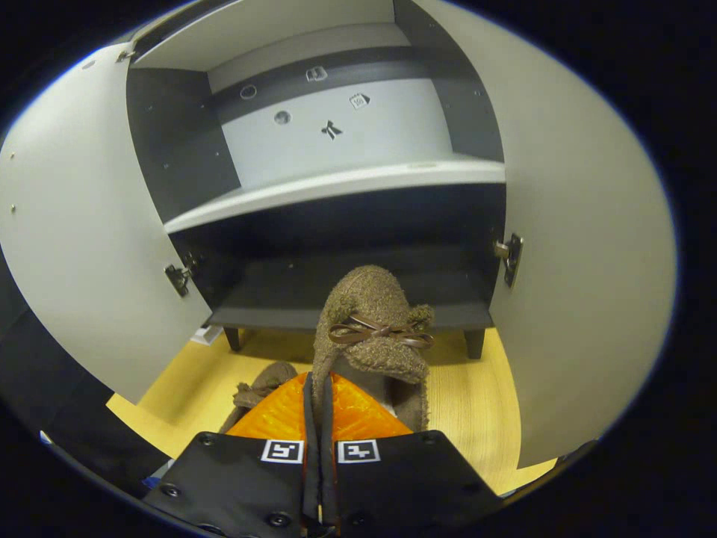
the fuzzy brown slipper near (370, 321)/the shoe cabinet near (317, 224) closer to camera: fuzzy brown slipper
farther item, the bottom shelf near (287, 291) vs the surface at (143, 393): bottom shelf near (287, 291)
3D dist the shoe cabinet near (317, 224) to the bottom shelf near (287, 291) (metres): 0.196
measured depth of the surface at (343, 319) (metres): 0.150
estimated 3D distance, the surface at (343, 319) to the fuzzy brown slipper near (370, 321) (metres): 0.018
